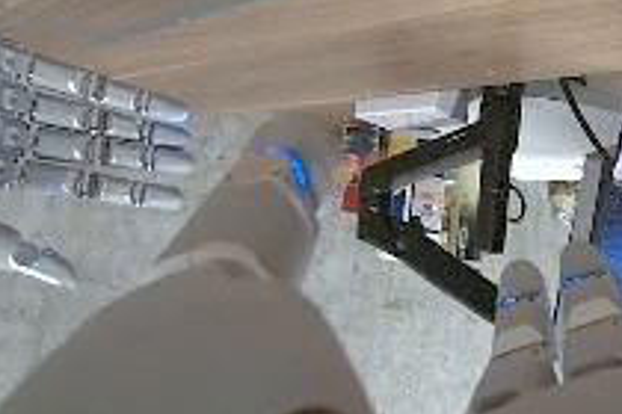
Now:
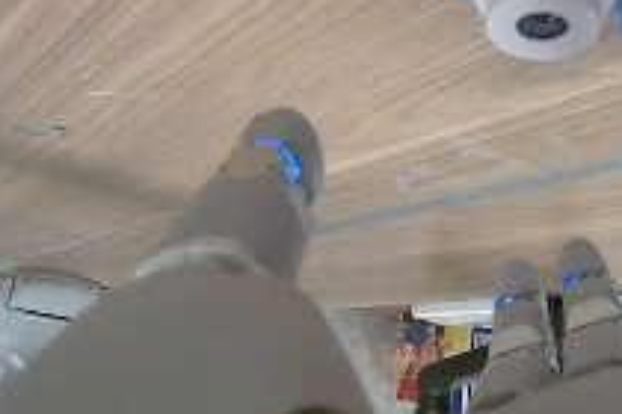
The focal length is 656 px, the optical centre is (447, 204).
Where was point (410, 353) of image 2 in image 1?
[354, 163]
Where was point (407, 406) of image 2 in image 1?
[353, 217]
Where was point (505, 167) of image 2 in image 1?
out of view
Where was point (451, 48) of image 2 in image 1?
out of view
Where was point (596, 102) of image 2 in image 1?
out of view
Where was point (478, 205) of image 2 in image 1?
out of view
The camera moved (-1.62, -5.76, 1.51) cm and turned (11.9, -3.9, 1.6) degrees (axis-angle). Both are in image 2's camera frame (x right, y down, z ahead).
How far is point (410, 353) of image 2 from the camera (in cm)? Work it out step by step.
Same point in image 1: (354, 163)
Lens distortion: small, but non-square pixels can throw off triangulation
Depth by eye ≈ 111.2 cm
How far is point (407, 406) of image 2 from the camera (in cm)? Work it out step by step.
Same point in image 1: (353, 217)
Lens distortion: small, but non-square pixels can throw off triangulation
Depth by eye ≈ 121.2 cm
